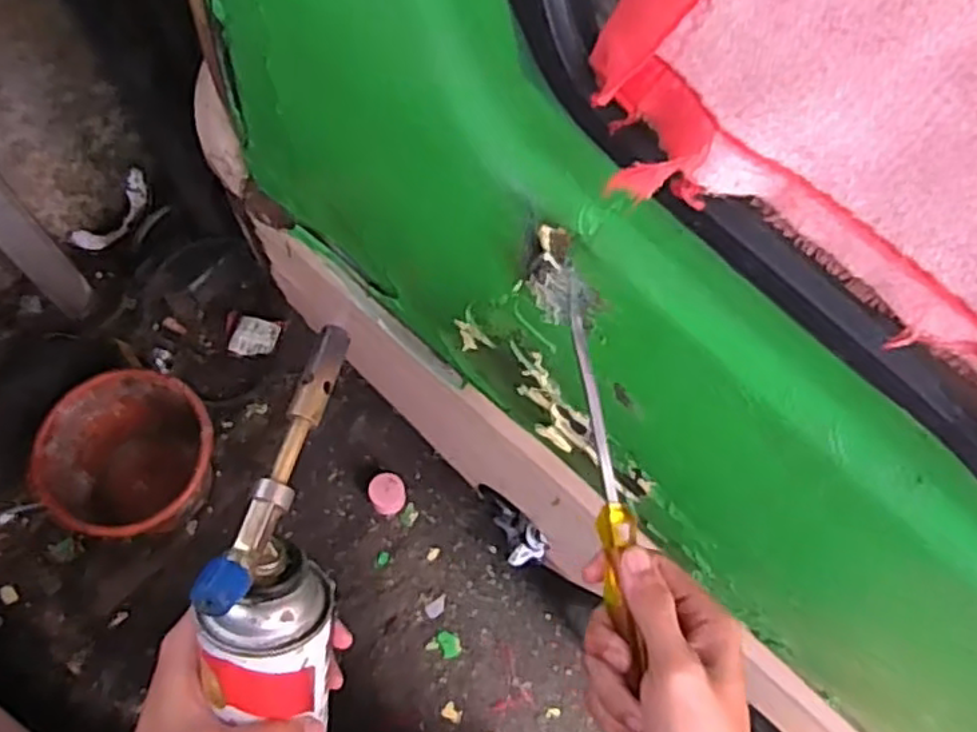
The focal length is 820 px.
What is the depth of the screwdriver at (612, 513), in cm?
42.5
